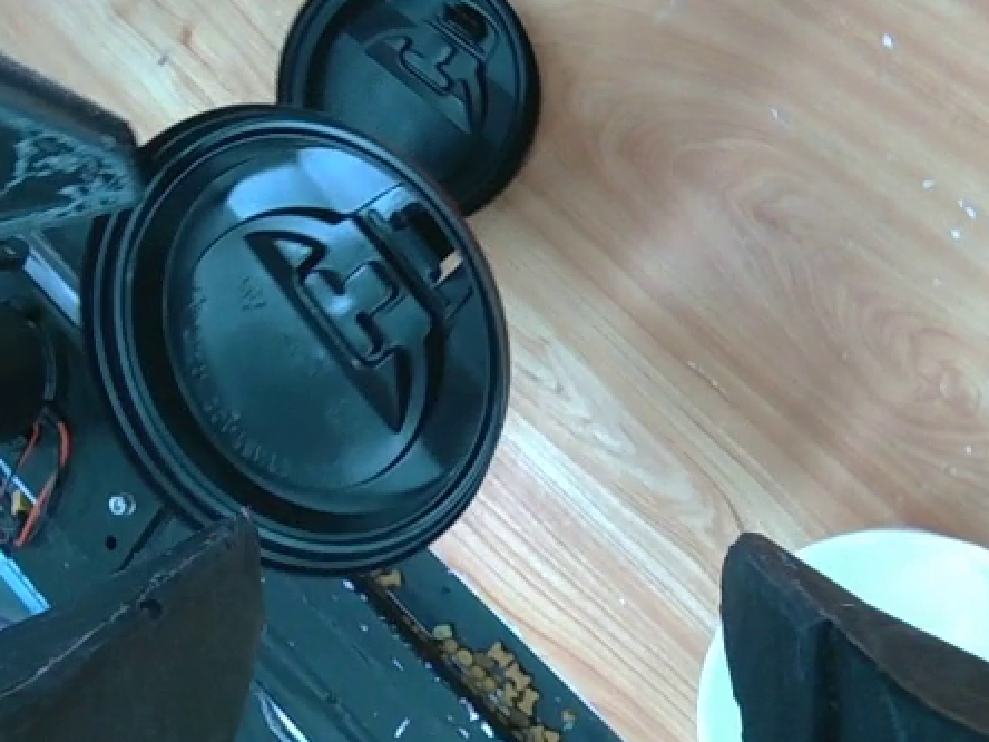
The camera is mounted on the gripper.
**left/right distance from the fingertips to the lid near (x=408, y=59)
[A] right: 37 mm
[B] left: 37 mm**
B

**how far ahead of the gripper tips is the lid near (x=408, y=59) along its axis
[A] 702 mm
[B] 232 mm
[C] 134 mm
[D] 404 mm**
B

